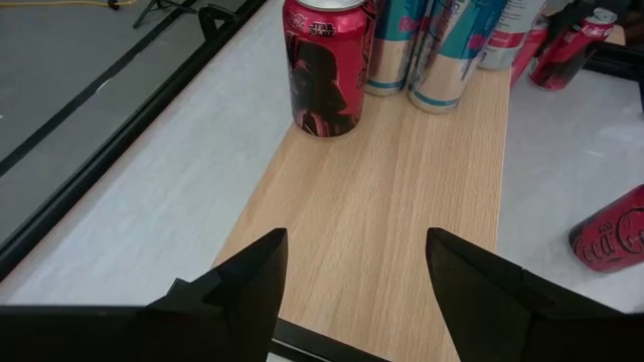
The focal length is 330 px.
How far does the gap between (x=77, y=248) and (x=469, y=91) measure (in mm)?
484

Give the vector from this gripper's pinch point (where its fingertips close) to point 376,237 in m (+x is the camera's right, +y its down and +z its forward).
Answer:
(0.029, 0.021, 0.137)

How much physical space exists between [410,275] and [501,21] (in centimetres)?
25.3

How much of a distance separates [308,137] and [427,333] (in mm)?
183

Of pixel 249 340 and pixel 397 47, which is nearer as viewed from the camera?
pixel 249 340

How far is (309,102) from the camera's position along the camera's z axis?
0.851 ft

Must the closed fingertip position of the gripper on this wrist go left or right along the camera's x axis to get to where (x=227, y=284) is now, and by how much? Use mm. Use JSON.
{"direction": "left", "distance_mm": 30}

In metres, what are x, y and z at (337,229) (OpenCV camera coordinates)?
(0.010, 0.035, 0.250)

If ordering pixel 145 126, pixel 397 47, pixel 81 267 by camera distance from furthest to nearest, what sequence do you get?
pixel 145 126, pixel 81 267, pixel 397 47

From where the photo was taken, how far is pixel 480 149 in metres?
0.294

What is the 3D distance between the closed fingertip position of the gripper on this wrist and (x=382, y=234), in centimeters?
14.3

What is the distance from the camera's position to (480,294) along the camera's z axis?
74 millimetres

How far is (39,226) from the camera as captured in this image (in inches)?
15.45

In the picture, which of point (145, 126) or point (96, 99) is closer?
point (145, 126)

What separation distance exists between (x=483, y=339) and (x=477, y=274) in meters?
0.015

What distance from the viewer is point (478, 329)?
75mm

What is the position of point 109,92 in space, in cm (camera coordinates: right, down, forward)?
(-114.7, -49.0, 171.3)

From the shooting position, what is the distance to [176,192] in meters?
0.433

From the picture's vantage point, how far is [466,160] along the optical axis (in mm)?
288

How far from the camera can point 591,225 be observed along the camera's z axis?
14.67 inches

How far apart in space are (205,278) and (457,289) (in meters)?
0.062

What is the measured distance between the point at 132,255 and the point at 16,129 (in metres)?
1.773

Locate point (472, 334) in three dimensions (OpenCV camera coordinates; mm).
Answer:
(36, 36, 78)

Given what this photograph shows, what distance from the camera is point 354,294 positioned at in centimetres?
22.3

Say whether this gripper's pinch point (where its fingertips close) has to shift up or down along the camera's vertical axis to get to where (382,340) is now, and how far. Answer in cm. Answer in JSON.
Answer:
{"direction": "down", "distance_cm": 8.0}

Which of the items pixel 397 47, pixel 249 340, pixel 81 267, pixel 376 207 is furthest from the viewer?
pixel 81 267

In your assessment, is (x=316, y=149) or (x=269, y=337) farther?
(x=316, y=149)
